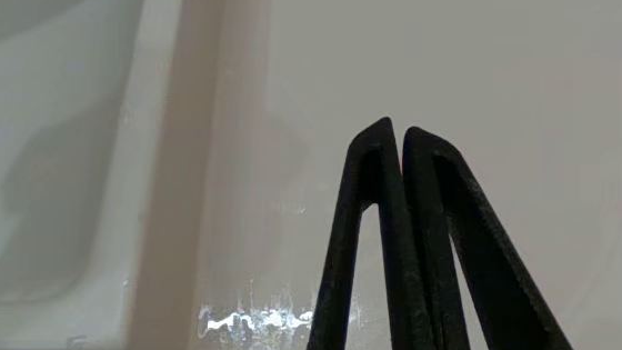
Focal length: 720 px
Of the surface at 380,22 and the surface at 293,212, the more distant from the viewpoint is the surface at 380,22.
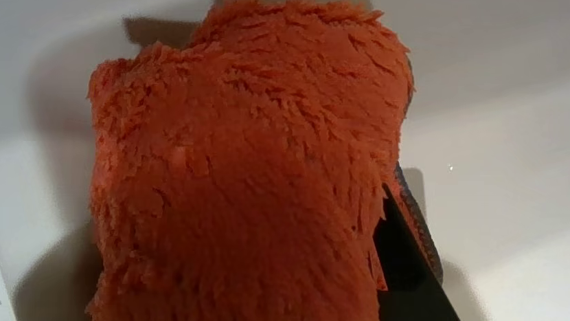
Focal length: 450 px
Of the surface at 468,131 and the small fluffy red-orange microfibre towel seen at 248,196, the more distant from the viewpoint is the surface at 468,131.
